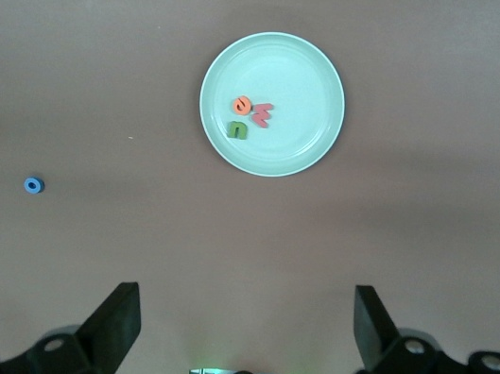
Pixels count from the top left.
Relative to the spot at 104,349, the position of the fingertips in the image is higher.
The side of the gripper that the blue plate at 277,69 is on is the right.
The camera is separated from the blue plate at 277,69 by 507 millimeters.
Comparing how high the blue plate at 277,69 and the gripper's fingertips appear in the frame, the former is higher.
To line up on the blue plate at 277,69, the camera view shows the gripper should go up.
